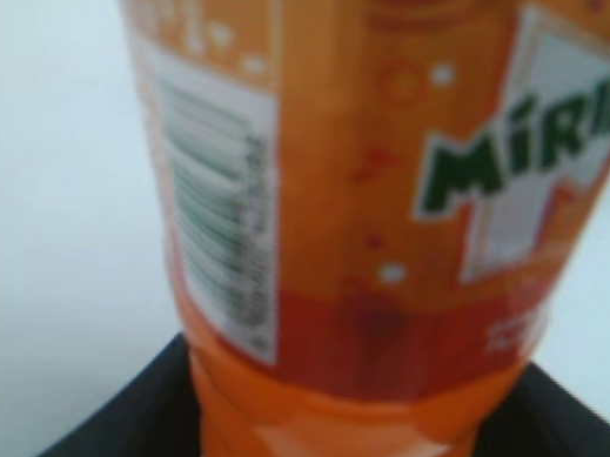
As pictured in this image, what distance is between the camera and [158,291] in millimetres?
185

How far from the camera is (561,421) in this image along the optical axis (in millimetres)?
84

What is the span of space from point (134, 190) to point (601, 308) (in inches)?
6.52

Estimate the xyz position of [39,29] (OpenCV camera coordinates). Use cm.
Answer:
(-14.0, -10.5, 31.0)

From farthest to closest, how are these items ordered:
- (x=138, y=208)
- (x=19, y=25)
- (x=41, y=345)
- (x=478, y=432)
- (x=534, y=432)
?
1. (x=19, y=25)
2. (x=138, y=208)
3. (x=41, y=345)
4. (x=478, y=432)
5. (x=534, y=432)

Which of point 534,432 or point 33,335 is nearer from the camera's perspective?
point 534,432

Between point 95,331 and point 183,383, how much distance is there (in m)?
0.084

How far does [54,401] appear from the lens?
159 mm

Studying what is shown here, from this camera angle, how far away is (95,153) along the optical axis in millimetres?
235

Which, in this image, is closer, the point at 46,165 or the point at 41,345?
the point at 41,345

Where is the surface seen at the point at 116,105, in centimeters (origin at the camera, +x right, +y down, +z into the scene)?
(-8.4, -5.5, 26.1)

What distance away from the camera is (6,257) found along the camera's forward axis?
0.195 meters

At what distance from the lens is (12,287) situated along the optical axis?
186 millimetres

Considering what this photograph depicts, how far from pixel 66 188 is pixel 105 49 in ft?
0.356

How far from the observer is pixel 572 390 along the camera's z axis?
0.159m

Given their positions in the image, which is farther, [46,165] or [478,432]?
[46,165]

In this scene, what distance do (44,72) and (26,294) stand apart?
0.459 feet

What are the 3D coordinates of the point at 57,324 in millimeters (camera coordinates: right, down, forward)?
(-73, 28, 176)

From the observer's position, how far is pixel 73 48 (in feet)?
0.970

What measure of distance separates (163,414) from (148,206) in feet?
0.432

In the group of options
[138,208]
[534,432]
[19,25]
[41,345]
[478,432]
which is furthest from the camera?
[19,25]

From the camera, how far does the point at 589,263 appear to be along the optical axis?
0.633ft

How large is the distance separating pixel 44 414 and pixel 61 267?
52mm
